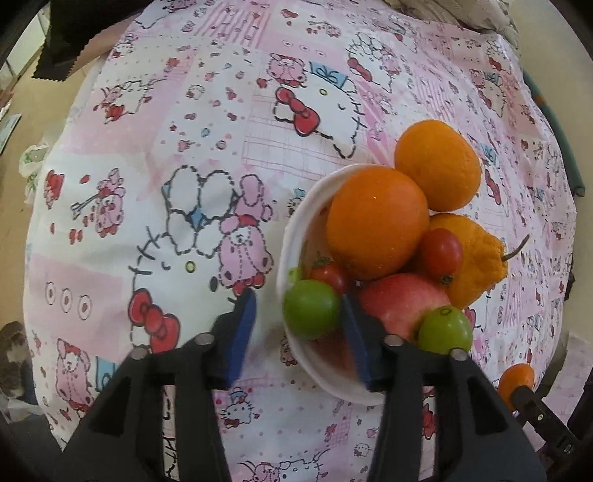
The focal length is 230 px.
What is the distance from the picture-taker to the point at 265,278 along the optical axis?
15.0cm

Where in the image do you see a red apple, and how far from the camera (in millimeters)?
(403, 303), 107 millimeters

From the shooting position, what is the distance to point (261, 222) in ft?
0.518

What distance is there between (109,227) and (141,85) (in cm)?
13.7

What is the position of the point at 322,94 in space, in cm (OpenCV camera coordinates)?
(2.7, -15.1, 20.2)

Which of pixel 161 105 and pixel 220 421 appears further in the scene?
pixel 161 105

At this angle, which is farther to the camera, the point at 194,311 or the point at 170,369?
the point at 194,311

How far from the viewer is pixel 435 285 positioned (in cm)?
11.9

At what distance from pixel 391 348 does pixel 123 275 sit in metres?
0.157

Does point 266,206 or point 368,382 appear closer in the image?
point 368,382

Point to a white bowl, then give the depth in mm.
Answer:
(293, 230), 146 mm

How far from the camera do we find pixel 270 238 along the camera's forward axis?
0.158 m

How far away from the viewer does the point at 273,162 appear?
0.553ft

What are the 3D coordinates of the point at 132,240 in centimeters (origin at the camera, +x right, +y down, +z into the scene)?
(-11.0, 0.0, 12.6)

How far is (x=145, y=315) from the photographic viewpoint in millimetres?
120

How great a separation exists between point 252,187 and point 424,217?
0.396ft

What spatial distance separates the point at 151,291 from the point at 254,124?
14.9 centimetres

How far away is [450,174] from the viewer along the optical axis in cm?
13.3

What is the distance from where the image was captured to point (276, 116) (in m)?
0.177

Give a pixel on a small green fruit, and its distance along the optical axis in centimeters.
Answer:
[311, 308], 11.8 centimeters
